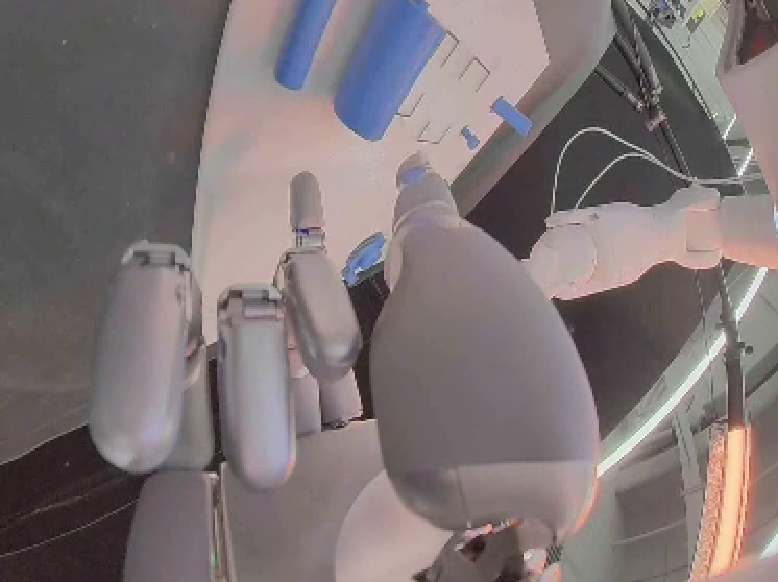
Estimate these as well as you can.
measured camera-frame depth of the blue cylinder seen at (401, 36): 10.9 cm.
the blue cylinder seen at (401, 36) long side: 6.0 cm.
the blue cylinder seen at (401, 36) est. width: 3.1 cm.
